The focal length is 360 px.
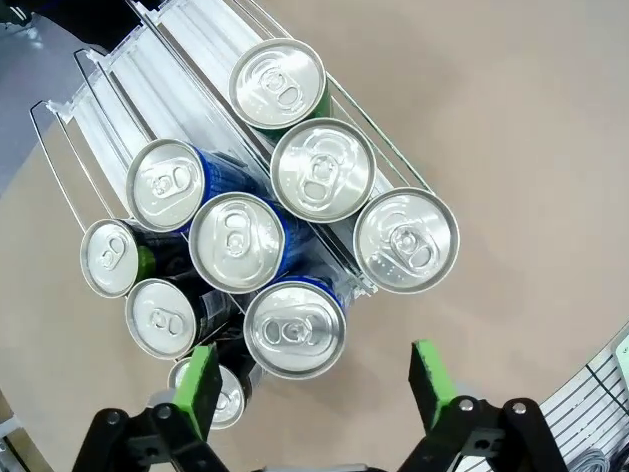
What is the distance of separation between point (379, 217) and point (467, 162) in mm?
175

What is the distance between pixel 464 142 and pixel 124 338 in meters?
0.399

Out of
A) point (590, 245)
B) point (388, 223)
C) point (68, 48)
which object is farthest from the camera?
point (68, 48)

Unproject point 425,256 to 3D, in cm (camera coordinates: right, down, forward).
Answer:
(5.4, 1.0, 16.9)

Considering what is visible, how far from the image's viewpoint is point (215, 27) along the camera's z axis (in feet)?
1.029

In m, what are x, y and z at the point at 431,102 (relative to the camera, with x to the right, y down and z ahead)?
(0.106, -0.121, 0.299)

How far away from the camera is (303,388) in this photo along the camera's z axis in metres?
0.325

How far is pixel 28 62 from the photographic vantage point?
4.446 ft

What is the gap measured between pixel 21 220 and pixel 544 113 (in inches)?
24.47

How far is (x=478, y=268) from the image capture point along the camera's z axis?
30.1cm

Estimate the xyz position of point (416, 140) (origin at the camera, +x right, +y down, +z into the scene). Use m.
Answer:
(0.090, -0.084, 0.302)

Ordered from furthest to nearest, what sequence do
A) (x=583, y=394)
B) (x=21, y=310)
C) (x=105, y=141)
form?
1. (x=583, y=394)
2. (x=21, y=310)
3. (x=105, y=141)

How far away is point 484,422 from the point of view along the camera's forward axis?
86 mm

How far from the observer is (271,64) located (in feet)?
0.573

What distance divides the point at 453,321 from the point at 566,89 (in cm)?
26.3

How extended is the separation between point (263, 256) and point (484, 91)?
262mm

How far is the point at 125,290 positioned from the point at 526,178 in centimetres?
34.1

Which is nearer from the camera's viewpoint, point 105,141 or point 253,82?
point 253,82

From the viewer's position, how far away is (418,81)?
11.77 inches

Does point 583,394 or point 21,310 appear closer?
point 21,310

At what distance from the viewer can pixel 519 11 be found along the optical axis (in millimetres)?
281

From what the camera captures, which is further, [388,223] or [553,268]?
[553,268]

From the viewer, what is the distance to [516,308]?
0.977ft
